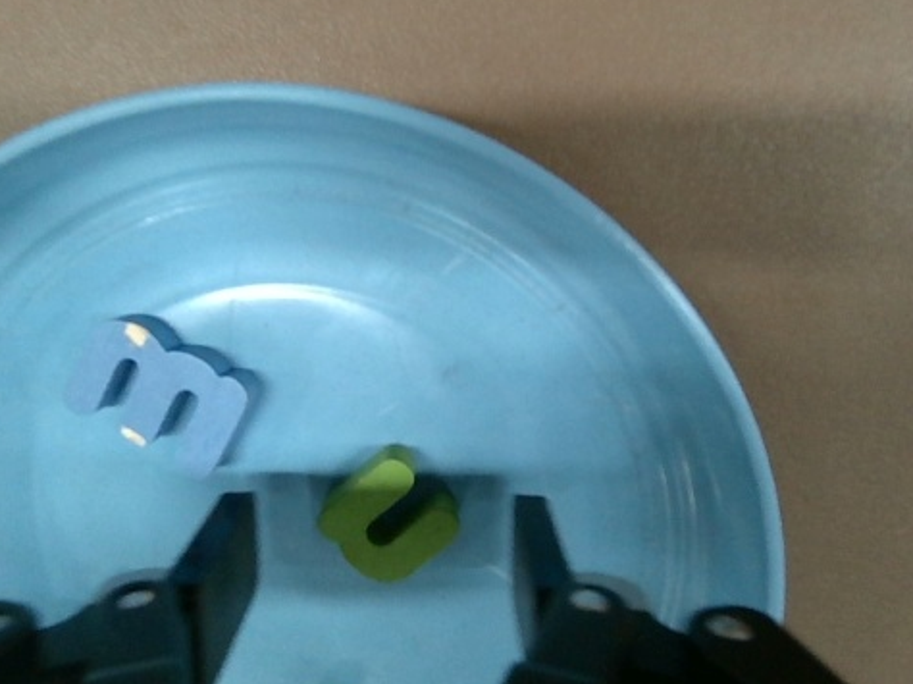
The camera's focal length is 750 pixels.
how far r the fingers from the lime-green foam lowercase letter near (x=390, y=515)
1.1 cm
